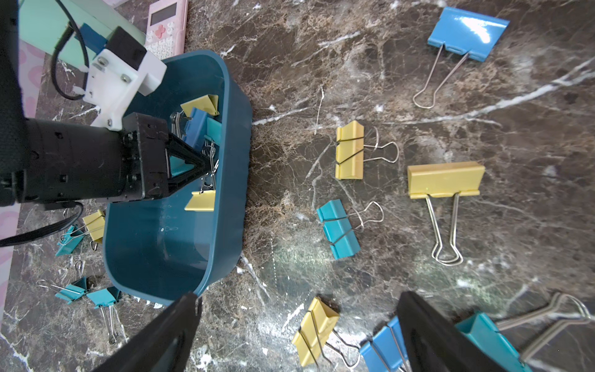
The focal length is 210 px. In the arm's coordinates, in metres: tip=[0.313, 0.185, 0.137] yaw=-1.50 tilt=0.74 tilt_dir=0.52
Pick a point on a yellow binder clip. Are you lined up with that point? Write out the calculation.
Yellow binder clip: at (447, 180)
Spot straight below the gripper: (341, 264)
Offset right in the image ≈ 0.092 m
Offset up in the image ≈ 0.070 m
Image right, in the arm's axes = (cos(yaw), sin(yaw)) = (cos(-1.50), sin(-1.50)) = (0.071, -0.997)
Image up, in the arm's axes = (-sin(yaw), cos(yaw)) = (0.997, 0.071)
Move = offset right · image right + offset up · image up = 0.092 · (0.071, -0.997) + 0.070 · (0.997, 0.071) = (0.076, -0.087) m
New position = tip + move = (0.313, 0.185) + (0.076, -0.087) = (0.389, 0.098) m
Distance to move = √(0.076² + (-0.087)²) = 0.116 m
Lined up (within 0.02 m)? 0.116 ≥ 0.02, so no
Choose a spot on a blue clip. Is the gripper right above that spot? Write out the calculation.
Blue clip: at (383, 353)
Spot straight below the gripper: (341, 264)
Offset right in the image ≈ 0.035 m
Offset up in the image ≈ -0.065 m
Image right, in the arm's axes = (cos(yaw), sin(yaw)) = (cos(-1.50), sin(-1.50)) = (0.071, -0.997)
Image up, in the arm's axes = (-sin(yaw), cos(yaw)) = (0.997, 0.071)
Move = offset right · image right + offset up · image up = 0.035 · (0.071, -0.997) + (-0.065) · (0.997, 0.071) = (-0.062, -0.040) m
New position = tip + move = (0.313, 0.185) + (-0.062, -0.040) = (0.251, 0.145) m
Distance to move = √((-0.062)² + (-0.040)²) = 0.074 m
Lined up (within 0.02 m)? 0.074 ≥ 0.02, so no
